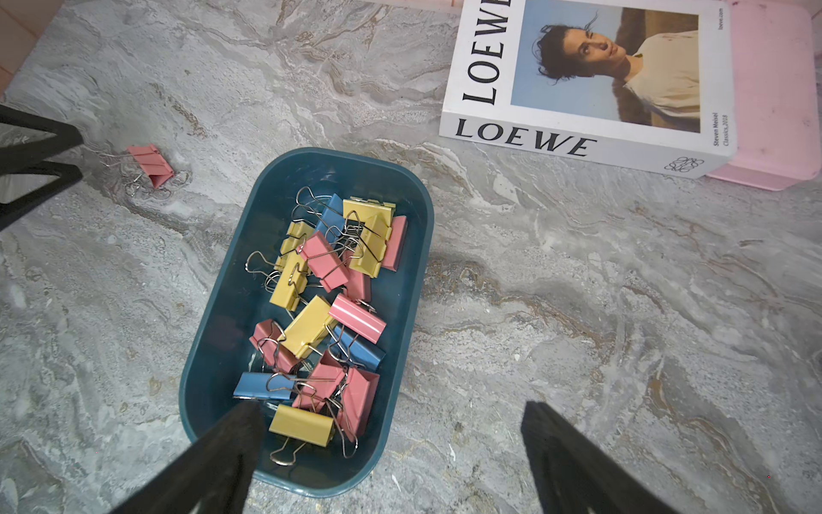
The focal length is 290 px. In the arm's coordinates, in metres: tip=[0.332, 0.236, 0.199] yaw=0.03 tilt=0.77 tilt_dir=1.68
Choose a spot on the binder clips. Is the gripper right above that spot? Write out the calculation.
Binder clips: at (320, 307)
Spot straight below the gripper: (411, 374)
Gap right in the picture ~ -0.083 m
Gap up in the picture ~ 0.056 m
Picture right, in the arm's axes = (cos(yaw), sin(yaw)) = (cos(0.03), sin(0.03)) = (1.000, 0.030)
Picture up, in the arm's axes = (-sin(yaw), cos(yaw)) = (-0.030, 1.000)
Move = gap right * picture right + gap up * picture up = -0.083 * (1.000, 0.030) + 0.056 * (-0.030, 1.000) = (-0.085, 0.054) m
New position = tip + move = (0.332, 0.236) + (-0.085, 0.054) = (0.247, 0.290) m
Distance to move = sqrt((-0.085)**2 + 0.054**2) = 0.101 m
Lined up (within 0.02 m)? 0.101 >= 0.02, so no
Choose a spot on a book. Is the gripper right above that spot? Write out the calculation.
Book: at (578, 90)
Spot straight below the gripper: (411, 374)
Gap right in the picture ~ 0.173 m
Gap up in the picture ~ 0.257 m
Picture right, in the arm's axes = (cos(yaw), sin(yaw)) = (cos(0.03), sin(0.03)) = (1.000, 0.030)
Picture up, in the arm's axes = (-sin(yaw), cos(yaw)) = (-0.030, 1.000)
Move = gap right * picture right + gap up * picture up = 0.173 * (1.000, 0.030) + 0.257 * (-0.030, 1.000) = (0.165, 0.262) m
New position = tip + move = (0.332, 0.236) + (0.165, 0.262) = (0.497, 0.498) m
Distance to move = sqrt(0.165**2 + 0.262**2) = 0.310 m
Lined up (within 0.02 m)? 0.310 >= 0.02, so no
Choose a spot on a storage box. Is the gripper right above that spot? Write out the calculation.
Storage box: at (227, 320)
Spot straight below the gripper: (411, 374)
Gap right in the picture ~ -0.160 m
Gap up in the picture ~ 0.043 m
Picture right, in the arm's axes = (cos(yaw), sin(yaw)) = (cos(0.03), sin(0.03)) = (1.000, 0.030)
Picture up, in the arm's axes = (-sin(yaw), cos(yaw)) = (-0.030, 1.000)
Move = gap right * picture right + gap up * picture up = -0.160 * (1.000, 0.030) + 0.043 * (-0.030, 1.000) = (-0.161, 0.038) m
New position = tip + move = (0.332, 0.236) + (-0.161, 0.038) = (0.171, 0.274) m
Distance to move = sqrt((-0.161)**2 + 0.038**2) = 0.165 m
Lined up (within 0.02 m)? 0.165 >= 0.02, so no
